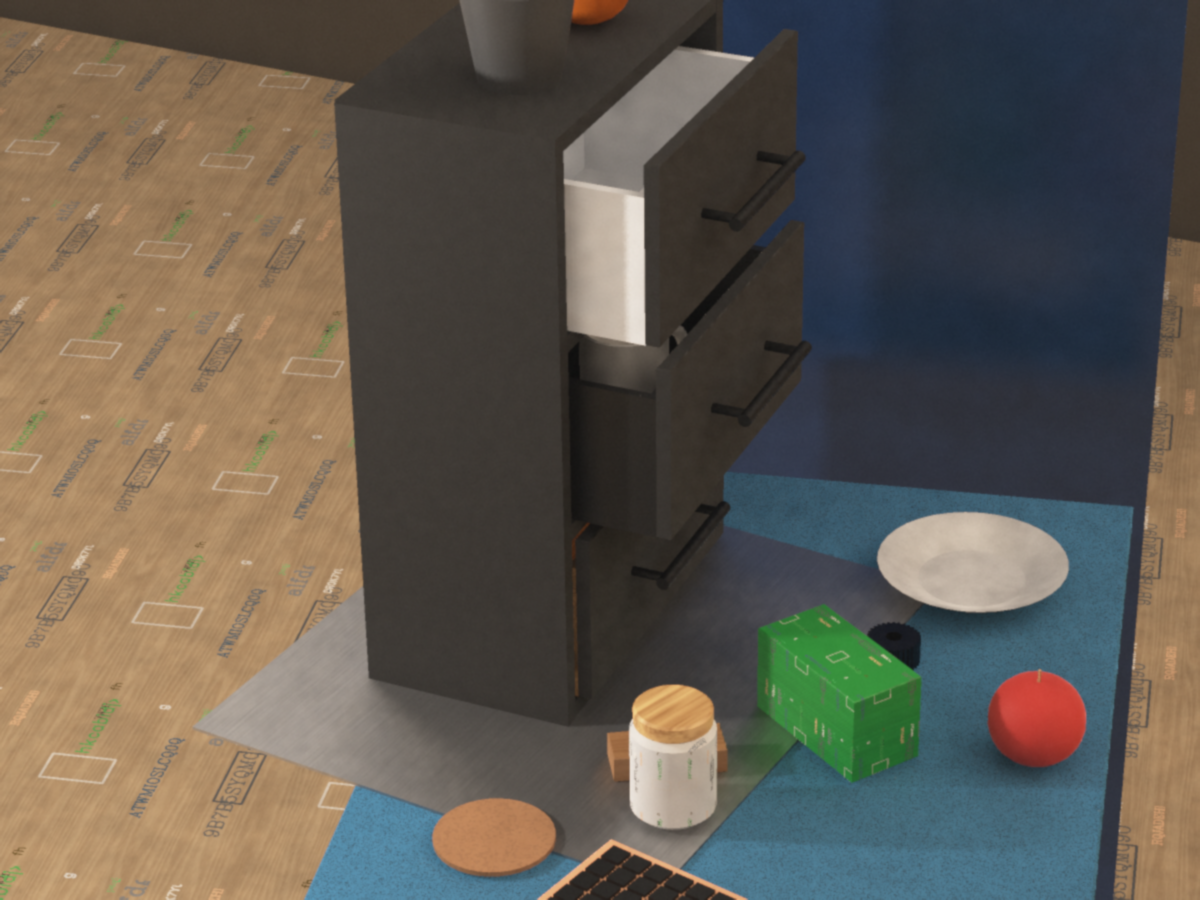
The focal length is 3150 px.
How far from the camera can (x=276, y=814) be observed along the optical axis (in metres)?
3.995

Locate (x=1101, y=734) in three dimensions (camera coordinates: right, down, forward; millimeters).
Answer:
(394, 223, 2472)

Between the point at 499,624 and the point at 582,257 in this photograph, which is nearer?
the point at 582,257

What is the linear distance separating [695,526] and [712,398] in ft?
0.825

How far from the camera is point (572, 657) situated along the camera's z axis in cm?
246.6

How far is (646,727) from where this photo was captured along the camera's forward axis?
2326 mm

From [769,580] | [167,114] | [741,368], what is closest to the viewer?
[741,368]

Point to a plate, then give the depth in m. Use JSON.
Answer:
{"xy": [973, 562], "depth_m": 2.686}

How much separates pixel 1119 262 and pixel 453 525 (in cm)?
73.1

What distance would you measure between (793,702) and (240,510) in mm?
2307

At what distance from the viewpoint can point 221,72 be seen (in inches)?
240.84

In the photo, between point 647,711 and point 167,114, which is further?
point 167,114

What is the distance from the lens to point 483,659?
2.491m

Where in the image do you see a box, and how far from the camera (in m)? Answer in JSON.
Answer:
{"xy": [839, 692], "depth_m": 2.392}

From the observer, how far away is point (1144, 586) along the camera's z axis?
443.9 cm

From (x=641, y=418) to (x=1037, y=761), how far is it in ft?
1.332

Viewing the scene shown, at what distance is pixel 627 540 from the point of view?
2.497 meters

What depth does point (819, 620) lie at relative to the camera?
2.478 m

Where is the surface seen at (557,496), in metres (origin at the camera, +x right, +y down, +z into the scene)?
(-0.032, 0.035, 2.385)
